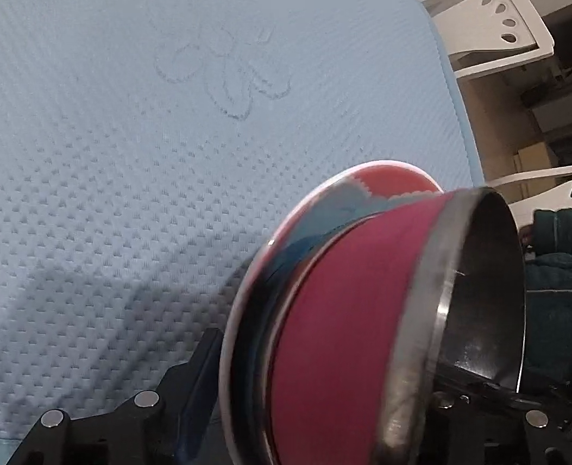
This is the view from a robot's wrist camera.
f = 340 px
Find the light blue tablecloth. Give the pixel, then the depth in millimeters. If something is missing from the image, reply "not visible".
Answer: [79, 132], 119 mm
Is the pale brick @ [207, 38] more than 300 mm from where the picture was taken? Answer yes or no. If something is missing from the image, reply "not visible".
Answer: not visible
